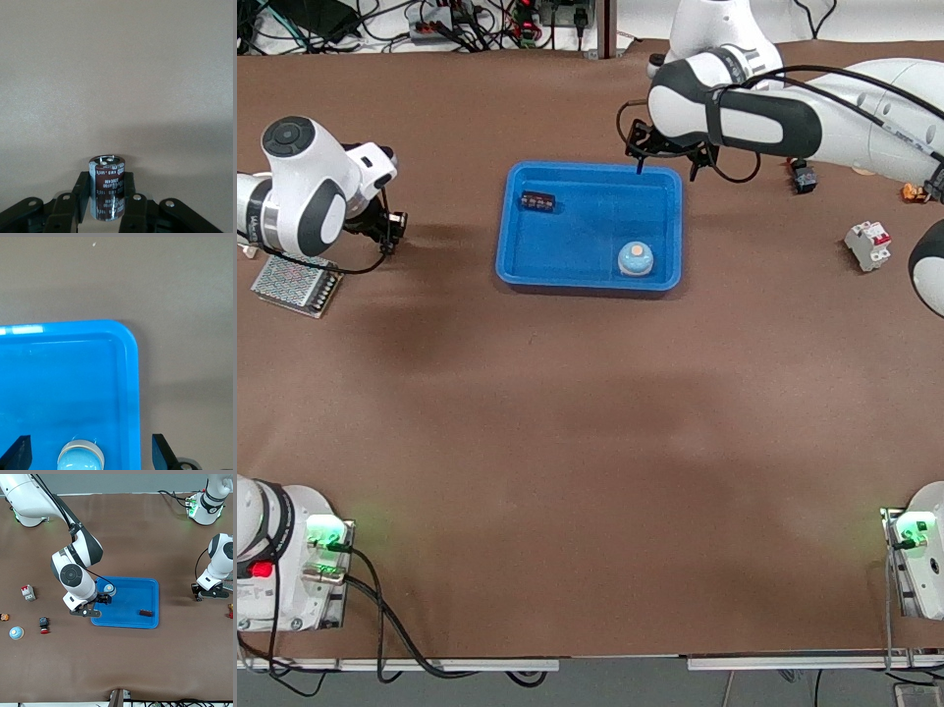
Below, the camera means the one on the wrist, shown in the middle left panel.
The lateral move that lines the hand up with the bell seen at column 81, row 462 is 1.8 centimetres to the left.
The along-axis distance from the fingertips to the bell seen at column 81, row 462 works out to 8.5 centimetres.
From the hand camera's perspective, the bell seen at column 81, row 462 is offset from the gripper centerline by 7.5 centimetres down.
